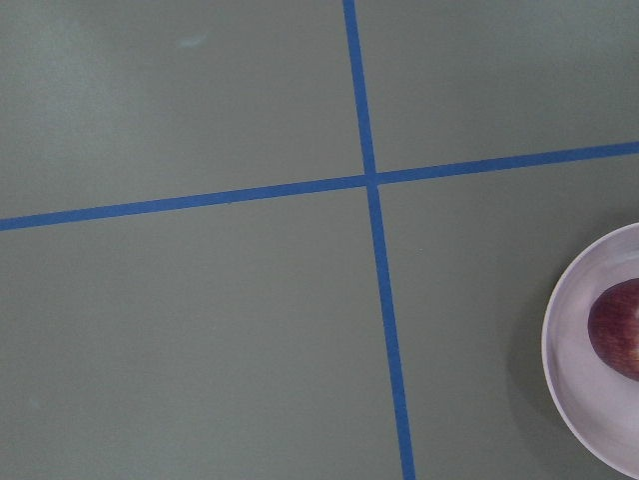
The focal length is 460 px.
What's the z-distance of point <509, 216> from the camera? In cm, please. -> 38 cm
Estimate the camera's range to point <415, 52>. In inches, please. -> 16 in
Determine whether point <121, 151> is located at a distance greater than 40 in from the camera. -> no
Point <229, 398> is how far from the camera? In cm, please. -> 38 cm
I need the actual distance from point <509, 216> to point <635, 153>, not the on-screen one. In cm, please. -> 12 cm
